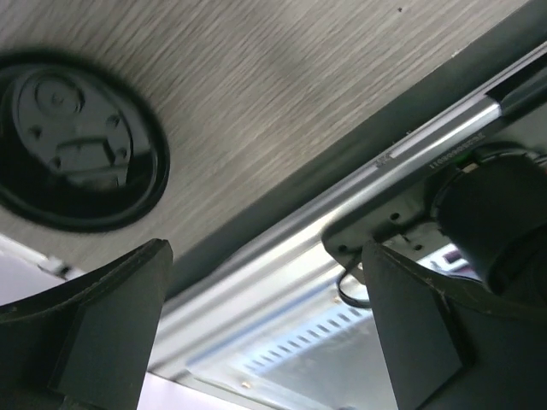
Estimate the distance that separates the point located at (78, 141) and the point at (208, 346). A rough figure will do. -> Approximately 21 centimeters.
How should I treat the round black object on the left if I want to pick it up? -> Grip it gently by its rim
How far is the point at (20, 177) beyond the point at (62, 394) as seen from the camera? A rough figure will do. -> Approximately 10 centimeters.
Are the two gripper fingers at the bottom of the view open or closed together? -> Open, with a gap between
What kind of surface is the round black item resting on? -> It is on a greyish surface with a fine, streaky wood-like grain.
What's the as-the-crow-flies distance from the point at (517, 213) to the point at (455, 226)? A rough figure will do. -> Approximately 4 centimeters.
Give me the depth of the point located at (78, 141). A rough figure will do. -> Approximately 16 centimeters.
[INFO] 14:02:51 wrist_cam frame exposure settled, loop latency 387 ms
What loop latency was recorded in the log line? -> The log line recorded a loop latency of 387 ms.
